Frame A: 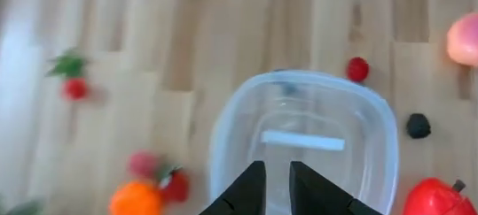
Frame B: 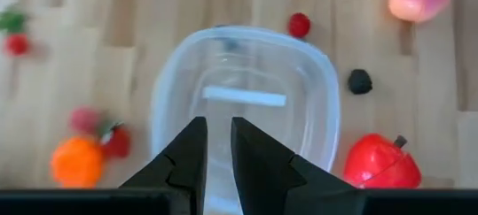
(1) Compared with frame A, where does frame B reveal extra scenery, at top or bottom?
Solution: bottom
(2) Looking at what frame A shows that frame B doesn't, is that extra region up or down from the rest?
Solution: up
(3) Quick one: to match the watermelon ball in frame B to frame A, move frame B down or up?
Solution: down
